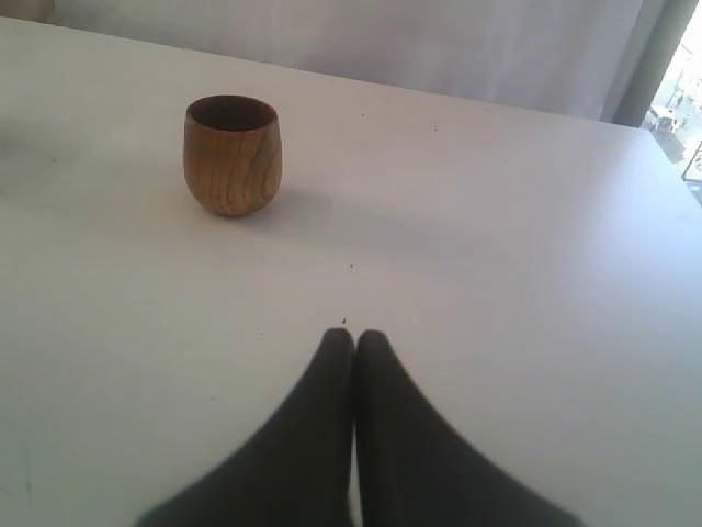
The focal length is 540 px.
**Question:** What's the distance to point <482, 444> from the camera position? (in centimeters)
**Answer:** roughly 29.3 centimeters

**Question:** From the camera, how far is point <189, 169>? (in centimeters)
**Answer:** roughly 40.6 centimeters

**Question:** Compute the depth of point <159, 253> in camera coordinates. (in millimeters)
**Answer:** roughly 390 millimeters

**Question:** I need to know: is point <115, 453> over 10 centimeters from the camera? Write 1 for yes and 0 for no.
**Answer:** 1

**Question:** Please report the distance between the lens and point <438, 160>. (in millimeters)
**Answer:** roughly 558 millimeters

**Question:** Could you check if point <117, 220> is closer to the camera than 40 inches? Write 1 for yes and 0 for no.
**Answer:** 1

